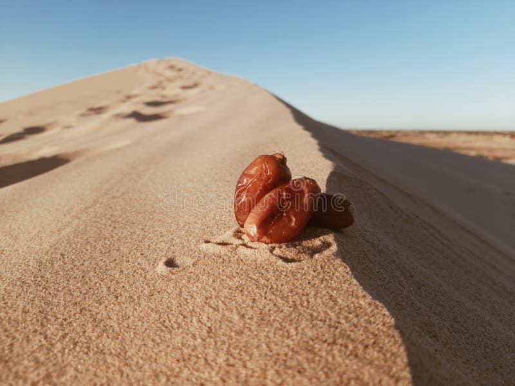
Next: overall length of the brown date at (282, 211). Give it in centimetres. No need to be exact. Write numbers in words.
Four centimetres
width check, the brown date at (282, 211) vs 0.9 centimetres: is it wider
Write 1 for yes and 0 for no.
1
